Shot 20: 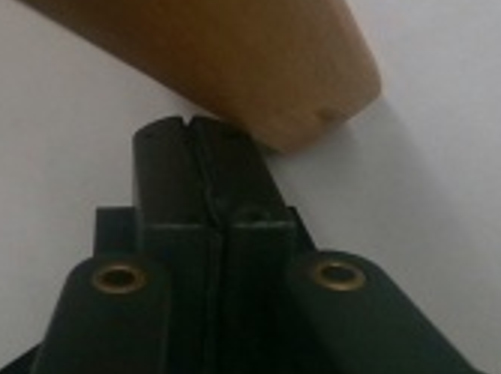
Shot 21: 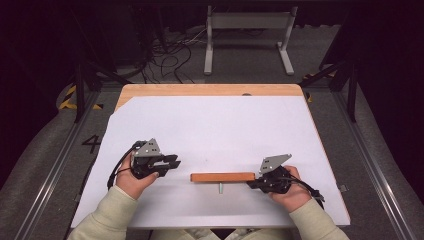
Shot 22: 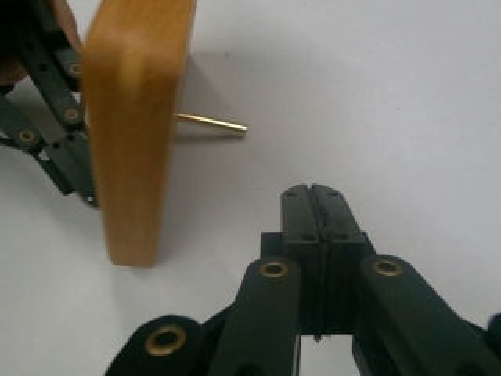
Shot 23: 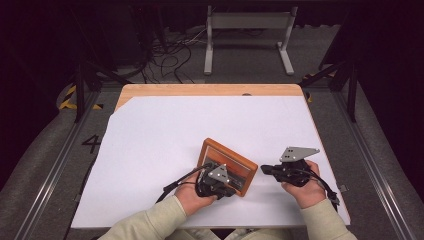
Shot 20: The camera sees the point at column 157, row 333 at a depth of 63 mm.
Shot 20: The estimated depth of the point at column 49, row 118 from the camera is 119 mm.
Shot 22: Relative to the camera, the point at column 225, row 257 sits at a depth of 164 mm.
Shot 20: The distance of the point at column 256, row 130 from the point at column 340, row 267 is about 26 mm.
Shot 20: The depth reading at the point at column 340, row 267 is 75 mm.
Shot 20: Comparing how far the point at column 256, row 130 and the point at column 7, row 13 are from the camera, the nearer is the point at column 256, row 130.
